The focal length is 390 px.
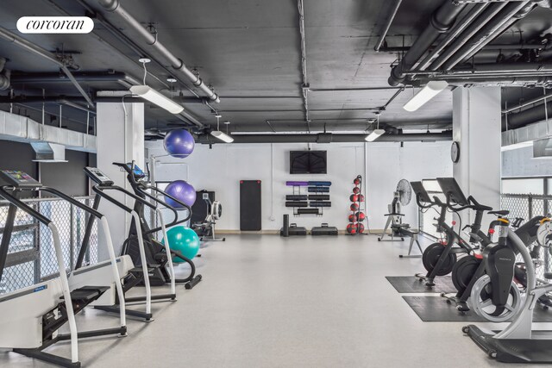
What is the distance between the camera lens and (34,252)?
5.52m

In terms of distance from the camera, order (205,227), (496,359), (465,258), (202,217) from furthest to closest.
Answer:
(202,217) > (205,227) > (465,258) > (496,359)

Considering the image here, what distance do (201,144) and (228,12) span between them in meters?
8.97

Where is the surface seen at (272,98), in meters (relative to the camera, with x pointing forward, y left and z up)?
(7.95, 0.08, 1.73)

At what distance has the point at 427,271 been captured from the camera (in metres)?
6.34

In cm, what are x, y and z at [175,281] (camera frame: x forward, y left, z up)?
(577, 148, -143)

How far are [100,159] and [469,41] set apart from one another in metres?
5.75

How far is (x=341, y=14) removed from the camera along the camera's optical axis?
404cm

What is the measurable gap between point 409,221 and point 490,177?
606 cm

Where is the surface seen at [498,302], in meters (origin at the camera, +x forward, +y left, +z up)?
(3.87, -2.20, -1.17)

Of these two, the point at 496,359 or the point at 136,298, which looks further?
the point at 136,298

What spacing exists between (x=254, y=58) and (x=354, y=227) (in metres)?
7.63

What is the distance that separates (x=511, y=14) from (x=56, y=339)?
16.0 feet

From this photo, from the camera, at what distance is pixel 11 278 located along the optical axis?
7348mm

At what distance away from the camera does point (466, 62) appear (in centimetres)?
508

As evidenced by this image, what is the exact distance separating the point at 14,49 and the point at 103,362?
14.0ft

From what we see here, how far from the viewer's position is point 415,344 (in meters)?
3.61

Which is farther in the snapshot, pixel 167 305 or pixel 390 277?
pixel 390 277

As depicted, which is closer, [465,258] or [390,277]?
[465,258]

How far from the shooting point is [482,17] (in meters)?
3.46

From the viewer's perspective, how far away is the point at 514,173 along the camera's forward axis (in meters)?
11.8

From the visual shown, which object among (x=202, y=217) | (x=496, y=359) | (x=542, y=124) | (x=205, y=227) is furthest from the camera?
(x=202, y=217)

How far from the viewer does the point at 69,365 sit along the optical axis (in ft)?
10.2
